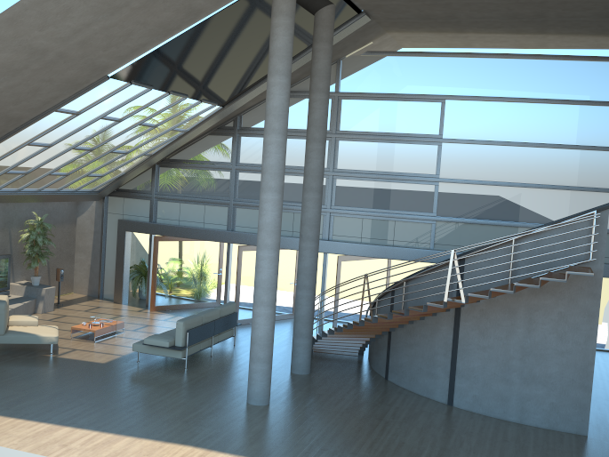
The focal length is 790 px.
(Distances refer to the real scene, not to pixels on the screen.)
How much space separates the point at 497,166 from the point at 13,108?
1045 cm

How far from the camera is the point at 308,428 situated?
466 inches

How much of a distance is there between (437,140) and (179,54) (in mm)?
6880

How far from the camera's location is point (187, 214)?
20239 mm

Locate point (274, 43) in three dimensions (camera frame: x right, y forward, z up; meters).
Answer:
(-0.48, 12.42, 2.92)

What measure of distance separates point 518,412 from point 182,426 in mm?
5439

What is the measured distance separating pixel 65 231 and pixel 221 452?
12724 millimetres

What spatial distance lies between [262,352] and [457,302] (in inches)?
125

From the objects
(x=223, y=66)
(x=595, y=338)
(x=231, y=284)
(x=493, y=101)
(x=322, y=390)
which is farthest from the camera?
(x=231, y=284)

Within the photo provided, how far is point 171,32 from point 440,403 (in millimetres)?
7741

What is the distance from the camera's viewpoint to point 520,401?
1295 centimetres

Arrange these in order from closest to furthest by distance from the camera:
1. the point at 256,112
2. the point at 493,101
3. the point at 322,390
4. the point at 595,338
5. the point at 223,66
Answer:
the point at 595,338
the point at 322,390
the point at 223,66
the point at 493,101
the point at 256,112

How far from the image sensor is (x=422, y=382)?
557 inches

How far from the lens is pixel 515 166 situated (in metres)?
17.9

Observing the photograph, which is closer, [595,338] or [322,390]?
[595,338]

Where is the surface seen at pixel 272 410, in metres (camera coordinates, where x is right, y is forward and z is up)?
(-0.51, 12.57, -2.90)

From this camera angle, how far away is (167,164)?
20.4 meters

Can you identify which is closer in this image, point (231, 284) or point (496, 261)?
point (496, 261)

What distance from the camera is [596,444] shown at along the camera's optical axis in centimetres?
1224

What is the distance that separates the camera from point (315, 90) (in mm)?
14652

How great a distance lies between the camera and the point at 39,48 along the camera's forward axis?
11.2 meters

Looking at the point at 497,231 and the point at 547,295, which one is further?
the point at 497,231

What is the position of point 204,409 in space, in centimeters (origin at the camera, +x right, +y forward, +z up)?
(-158, 1232, -285)
